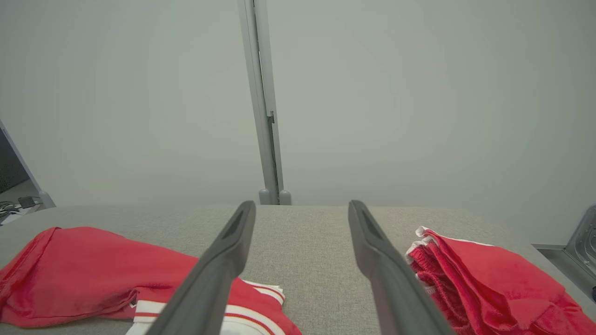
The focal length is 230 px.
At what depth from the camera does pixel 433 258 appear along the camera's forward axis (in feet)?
0.893

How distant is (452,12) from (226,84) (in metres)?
0.598

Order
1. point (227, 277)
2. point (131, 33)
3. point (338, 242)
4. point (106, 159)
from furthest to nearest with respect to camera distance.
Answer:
1. point (106, 159)
2. point (131, 33)
3. point (338, 242)
4. point (227, 277)

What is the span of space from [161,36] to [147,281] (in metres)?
0.692

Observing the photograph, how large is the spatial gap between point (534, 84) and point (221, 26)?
81.8cm

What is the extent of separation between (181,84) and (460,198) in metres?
0.927

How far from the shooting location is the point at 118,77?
0.697 metres

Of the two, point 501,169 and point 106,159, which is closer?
point 501,169

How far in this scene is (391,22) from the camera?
0.540m

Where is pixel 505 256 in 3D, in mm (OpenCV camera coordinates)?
(254, 86, 267)

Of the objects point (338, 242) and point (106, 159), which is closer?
point (338, 242)

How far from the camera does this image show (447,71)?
1.853 ft

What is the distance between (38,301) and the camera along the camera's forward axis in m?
0.237

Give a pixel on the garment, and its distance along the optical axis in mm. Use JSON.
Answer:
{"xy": [93, 270], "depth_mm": 267}

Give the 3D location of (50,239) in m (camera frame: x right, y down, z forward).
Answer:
(-0.357, 0.080, 0.321)

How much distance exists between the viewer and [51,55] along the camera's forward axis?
2.263ft

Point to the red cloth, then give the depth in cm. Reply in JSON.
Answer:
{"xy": [489, 279], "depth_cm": 21.8}

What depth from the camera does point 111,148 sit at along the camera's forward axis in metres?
0.813

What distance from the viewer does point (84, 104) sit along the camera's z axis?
752 mm
